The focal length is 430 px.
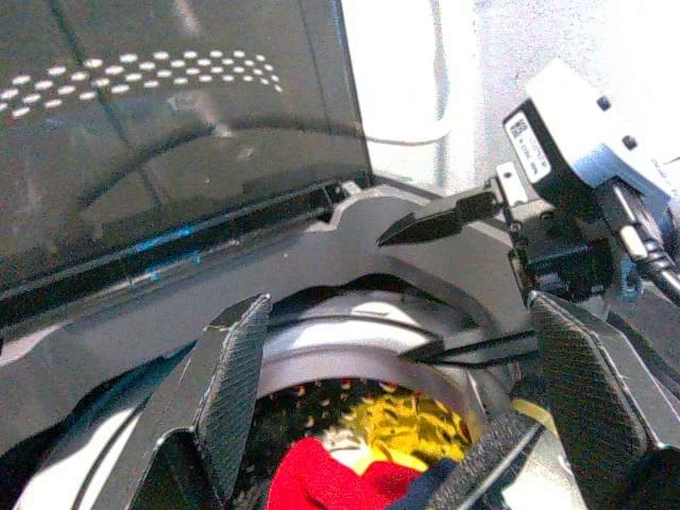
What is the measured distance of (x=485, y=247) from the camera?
35.3 centimetres

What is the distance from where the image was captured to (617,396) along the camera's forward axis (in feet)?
0.231

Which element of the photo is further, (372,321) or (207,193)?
(372,321)

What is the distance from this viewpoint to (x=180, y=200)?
0.396 metres

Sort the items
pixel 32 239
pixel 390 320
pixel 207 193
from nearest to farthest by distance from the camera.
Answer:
pixel 32 239 < pixel 207 193 < pixel 390 320

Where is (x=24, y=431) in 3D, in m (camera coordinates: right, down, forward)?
(-0.248, 0.139, 0.335)

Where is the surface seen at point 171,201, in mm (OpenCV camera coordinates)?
(-156, -47, 392)

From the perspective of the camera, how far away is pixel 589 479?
3.13 inches

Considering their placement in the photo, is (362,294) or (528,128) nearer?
(528,128)

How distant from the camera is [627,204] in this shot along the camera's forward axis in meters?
0.146

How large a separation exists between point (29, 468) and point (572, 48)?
823mm

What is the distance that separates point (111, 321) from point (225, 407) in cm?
33.1

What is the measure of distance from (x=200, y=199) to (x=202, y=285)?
82mm

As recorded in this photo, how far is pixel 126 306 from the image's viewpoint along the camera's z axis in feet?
1.188

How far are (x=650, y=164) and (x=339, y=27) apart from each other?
1.109 ft

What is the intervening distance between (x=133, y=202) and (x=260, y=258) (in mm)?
121

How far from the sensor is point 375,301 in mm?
496

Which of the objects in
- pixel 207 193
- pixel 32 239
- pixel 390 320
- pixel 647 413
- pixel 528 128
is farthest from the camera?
pixel 390 320

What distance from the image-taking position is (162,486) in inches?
2.55

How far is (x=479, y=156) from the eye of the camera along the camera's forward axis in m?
0.837

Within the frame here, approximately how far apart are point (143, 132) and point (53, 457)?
0.296 metres

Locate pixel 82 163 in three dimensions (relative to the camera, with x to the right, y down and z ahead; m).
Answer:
(-0.206, -0.071, 0.340)
